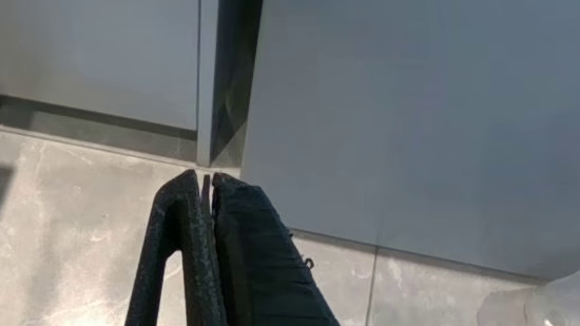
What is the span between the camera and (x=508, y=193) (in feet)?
2.361

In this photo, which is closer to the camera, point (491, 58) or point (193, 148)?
point (491, 58)

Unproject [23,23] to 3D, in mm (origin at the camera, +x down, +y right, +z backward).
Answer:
(-154, -290, -709)

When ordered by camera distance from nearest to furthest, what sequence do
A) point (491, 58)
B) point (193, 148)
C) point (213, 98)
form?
point (491, 58)
point (213, 98)
point (193, 148)

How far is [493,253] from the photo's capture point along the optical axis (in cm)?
84.6

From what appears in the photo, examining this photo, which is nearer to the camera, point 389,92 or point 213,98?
point 389,92

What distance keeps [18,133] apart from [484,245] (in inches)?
24.37

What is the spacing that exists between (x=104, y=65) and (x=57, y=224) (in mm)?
235

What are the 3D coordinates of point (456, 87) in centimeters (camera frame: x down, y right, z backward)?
(-6.0, 13.0, -58.9)

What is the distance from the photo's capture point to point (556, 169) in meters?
0.670

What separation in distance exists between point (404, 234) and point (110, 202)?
376 millimetres

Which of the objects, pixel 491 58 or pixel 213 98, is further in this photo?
pixel 213 98

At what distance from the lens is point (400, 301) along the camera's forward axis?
873 mm

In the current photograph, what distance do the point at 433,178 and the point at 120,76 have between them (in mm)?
361

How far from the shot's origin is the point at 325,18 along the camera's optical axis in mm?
542

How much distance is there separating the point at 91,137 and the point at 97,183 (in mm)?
69

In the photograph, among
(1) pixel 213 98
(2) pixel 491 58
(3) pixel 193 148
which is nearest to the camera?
(2) pixel 491 58

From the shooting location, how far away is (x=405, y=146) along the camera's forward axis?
2.222ft

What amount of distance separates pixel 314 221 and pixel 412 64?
1.067ft

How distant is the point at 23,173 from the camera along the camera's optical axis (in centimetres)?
87.6

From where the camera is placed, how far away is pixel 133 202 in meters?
0.882

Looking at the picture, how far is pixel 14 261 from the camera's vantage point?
0.827m

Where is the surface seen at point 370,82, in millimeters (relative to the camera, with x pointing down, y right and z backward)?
(-67, 64, -602)
